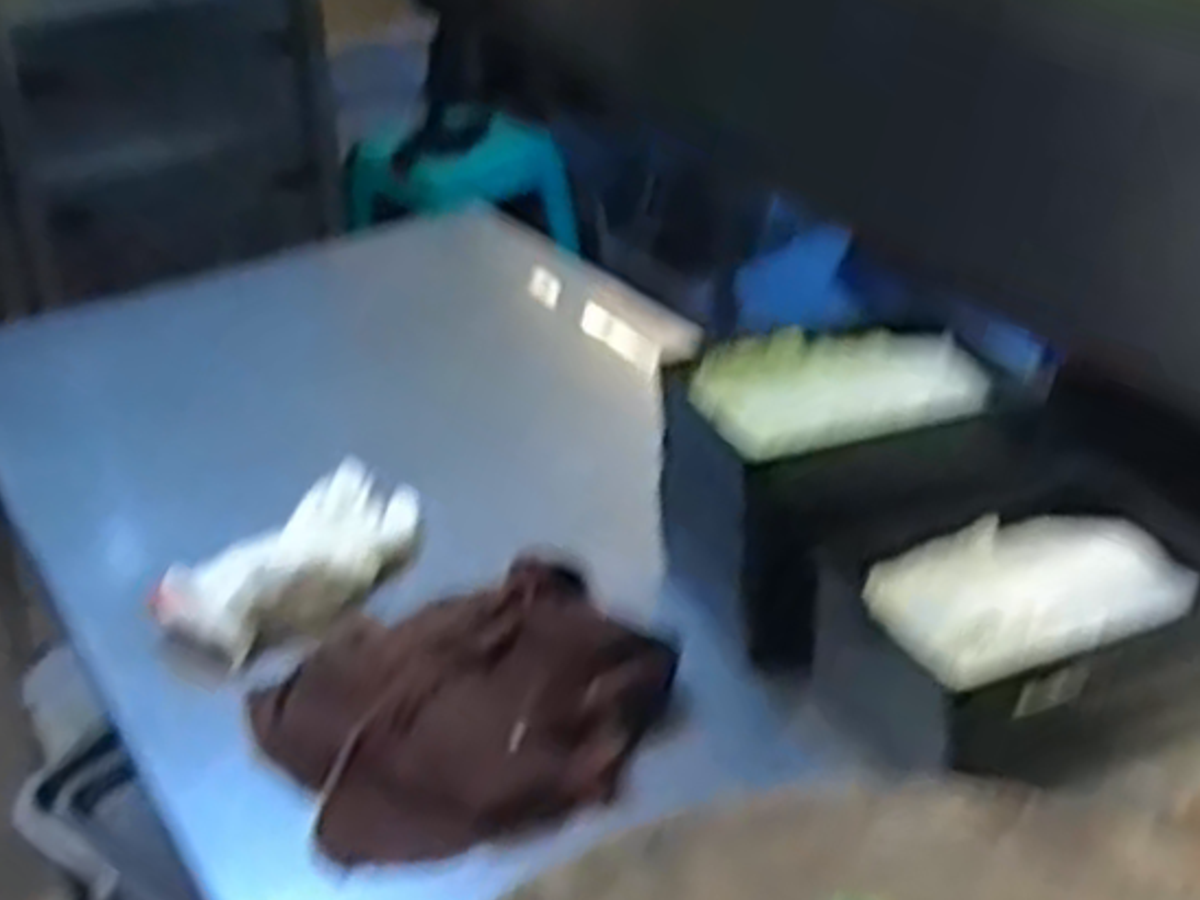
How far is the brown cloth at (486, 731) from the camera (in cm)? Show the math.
Edge pixels: (300, 788), (670, 642)
True size ≈ 21.7 cm
Size in pixels = √((670 − 300)² + (788 − 642)²) = 398 px
Focal length ≈ 1500 px
Depth = focal length × true size / size in pixels = 1500 × 21.7 / 398 = 81.8 cm
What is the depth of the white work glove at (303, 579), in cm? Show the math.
Edge pixels: (176, 643), (418, 493)
True size ≈ 18.4 cm
Size in pixels = √((418 − 176)² + (643 − 493)²) = 285 px
Depth = focal length × true size / size in pixels = 1500 × 18.4 / 285 = 96.8 cm
